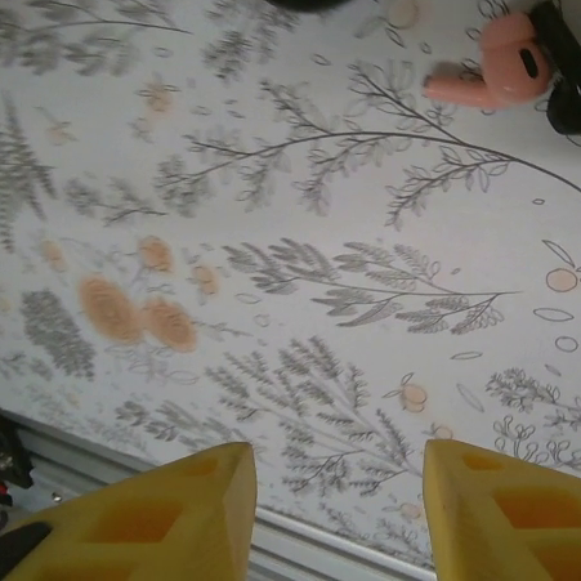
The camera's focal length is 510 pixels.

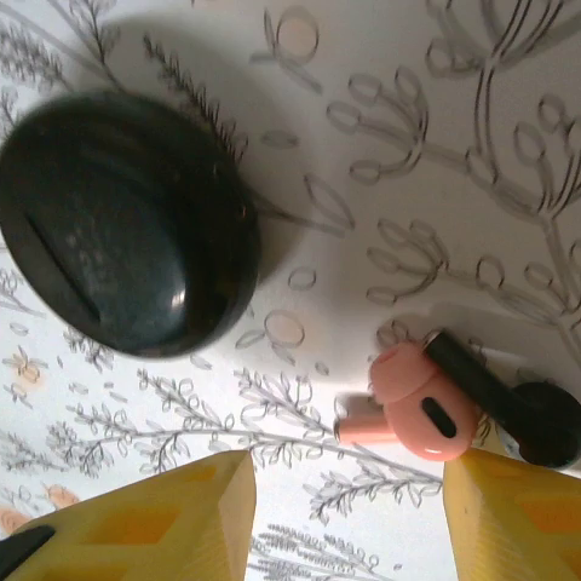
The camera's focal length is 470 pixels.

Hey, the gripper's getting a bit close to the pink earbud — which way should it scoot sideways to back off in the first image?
Left
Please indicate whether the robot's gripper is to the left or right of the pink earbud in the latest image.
Left
